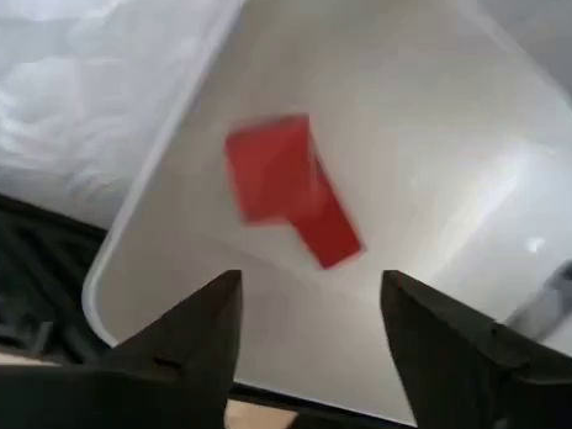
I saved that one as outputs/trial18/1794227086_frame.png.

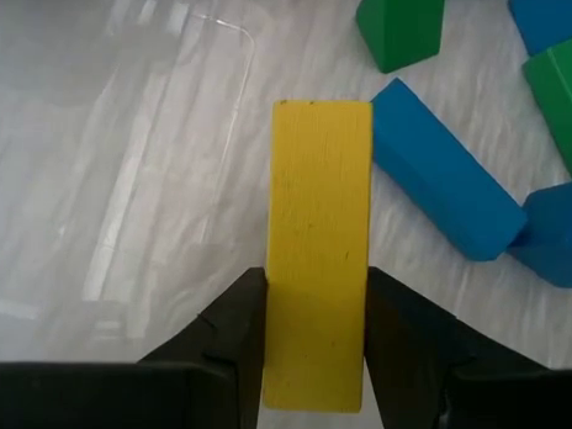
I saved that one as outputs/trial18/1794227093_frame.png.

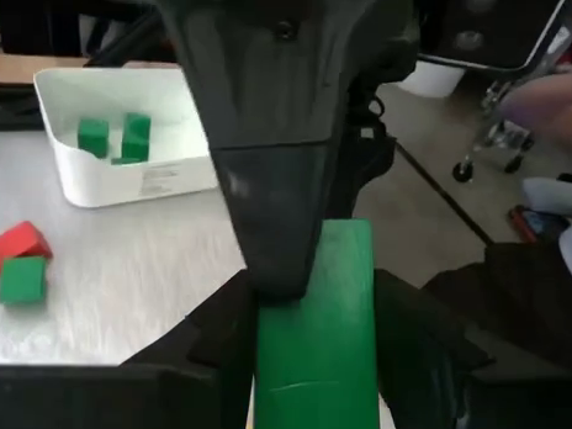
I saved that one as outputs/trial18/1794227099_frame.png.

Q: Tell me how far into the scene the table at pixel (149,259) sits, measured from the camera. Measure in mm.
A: Approximately 375 mm
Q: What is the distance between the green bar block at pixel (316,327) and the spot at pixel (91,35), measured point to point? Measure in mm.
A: Approximately 780 mm
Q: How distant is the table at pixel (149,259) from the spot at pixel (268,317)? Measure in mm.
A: Approximately 308 mm
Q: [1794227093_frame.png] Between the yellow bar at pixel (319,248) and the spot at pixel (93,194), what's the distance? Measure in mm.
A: Approximately 89 mm
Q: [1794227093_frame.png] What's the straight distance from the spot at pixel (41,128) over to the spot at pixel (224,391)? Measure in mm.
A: Approximately 125 mm
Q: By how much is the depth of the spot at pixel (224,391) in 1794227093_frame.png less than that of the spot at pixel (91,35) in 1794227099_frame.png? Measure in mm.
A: 635 mm
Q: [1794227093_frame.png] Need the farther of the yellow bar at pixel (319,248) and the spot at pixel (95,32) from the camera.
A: The spot at pixel (95,32)
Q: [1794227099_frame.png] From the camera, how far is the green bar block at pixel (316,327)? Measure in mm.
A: Approximately 94 mm
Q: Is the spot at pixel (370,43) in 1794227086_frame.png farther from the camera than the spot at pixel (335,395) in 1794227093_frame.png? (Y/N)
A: Y
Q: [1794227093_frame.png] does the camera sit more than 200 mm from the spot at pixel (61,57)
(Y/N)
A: N
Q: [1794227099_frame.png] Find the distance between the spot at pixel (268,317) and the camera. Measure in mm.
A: Approximately 95 mm
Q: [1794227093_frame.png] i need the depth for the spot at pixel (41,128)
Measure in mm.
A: Approximately 138 mm
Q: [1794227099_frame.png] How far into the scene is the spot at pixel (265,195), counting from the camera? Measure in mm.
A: Approximately 90 mm
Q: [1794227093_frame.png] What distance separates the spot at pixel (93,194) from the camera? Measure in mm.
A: Approximately 139 mm
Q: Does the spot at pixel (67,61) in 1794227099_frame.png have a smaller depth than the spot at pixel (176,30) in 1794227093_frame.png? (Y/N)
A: N
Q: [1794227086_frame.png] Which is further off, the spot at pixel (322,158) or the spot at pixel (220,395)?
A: The spot at pixel (322,158)
